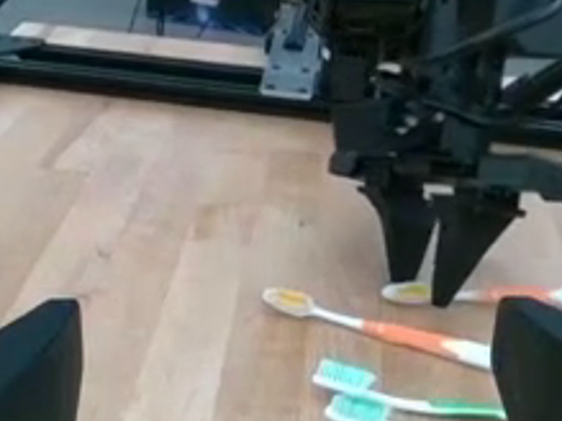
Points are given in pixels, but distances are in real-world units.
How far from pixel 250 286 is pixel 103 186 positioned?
0.550ft

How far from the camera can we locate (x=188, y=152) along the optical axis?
0.715 meters

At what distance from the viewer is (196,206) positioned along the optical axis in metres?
0.642

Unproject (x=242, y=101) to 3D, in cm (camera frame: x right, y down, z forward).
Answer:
(-3.9, -10.5, 79.4)

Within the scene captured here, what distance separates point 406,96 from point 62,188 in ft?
0.916

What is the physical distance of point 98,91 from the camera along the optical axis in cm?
80.0

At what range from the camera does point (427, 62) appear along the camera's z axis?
1.718 ft

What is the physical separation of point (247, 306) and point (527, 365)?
44.7cm

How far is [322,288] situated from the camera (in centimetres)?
56.7

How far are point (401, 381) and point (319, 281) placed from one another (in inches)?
4.08

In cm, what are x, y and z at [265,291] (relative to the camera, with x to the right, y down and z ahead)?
(-1.2, 5.3, 55.7)

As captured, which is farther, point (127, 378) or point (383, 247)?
point (383, 247)

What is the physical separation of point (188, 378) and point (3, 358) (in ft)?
1.330

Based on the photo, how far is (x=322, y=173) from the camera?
70.4 centimetres

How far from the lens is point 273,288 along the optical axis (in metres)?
0.561

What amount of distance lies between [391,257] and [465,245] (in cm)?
5.4

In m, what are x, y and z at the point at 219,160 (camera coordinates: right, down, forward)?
(-0.054, -0.043, 0.706)

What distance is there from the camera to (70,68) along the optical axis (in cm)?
81.1

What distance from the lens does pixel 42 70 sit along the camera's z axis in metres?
0.800
